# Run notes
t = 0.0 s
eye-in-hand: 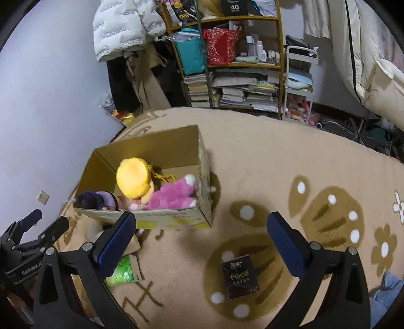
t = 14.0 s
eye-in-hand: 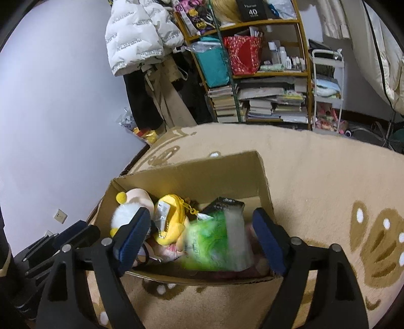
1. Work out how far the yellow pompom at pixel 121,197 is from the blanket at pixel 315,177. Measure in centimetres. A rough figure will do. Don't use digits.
thirty-three centimetres
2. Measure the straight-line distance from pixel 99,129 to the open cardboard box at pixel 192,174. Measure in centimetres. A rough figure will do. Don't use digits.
one hundred seven centimetres
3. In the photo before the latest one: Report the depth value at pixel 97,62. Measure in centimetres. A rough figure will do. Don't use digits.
eighty centimetres
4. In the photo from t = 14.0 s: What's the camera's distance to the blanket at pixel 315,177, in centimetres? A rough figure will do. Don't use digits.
twenty-four centimetres
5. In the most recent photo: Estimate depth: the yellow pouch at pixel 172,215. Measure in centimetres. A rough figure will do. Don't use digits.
twenty-one centimetres
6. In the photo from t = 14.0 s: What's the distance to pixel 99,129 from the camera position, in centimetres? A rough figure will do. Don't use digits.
ninety-four centimetres
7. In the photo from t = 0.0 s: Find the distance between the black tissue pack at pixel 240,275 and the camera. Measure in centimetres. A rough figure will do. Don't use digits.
eighteen centimetres
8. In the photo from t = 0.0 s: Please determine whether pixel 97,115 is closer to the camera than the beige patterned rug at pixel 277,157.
no
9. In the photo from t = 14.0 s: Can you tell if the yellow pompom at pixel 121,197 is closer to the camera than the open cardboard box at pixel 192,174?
yes
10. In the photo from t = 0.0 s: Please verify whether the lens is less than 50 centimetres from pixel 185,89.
no
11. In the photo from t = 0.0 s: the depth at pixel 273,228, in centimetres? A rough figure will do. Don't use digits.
nine centimetres
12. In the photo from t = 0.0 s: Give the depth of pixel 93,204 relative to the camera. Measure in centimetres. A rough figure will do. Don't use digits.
twenty centimetres
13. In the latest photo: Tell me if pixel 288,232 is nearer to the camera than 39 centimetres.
yes
